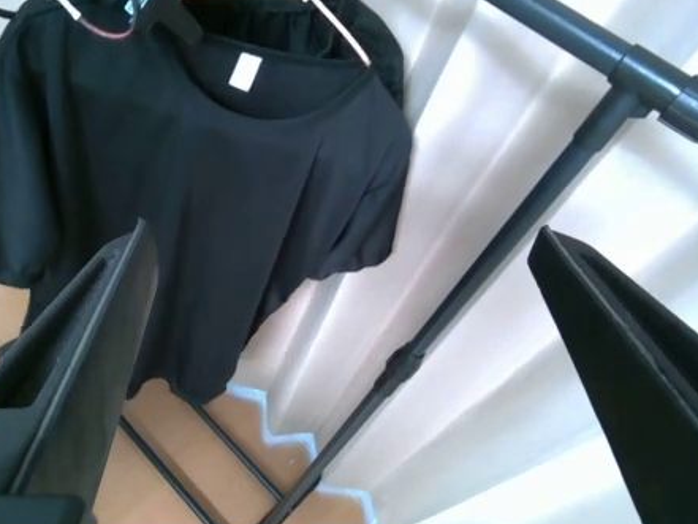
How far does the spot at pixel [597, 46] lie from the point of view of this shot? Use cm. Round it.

Approximately 41 centimetres.

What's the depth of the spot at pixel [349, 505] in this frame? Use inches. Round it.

Close to 54 inches.

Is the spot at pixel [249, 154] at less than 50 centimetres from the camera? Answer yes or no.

No.

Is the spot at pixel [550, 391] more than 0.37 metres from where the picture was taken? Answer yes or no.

Yes.

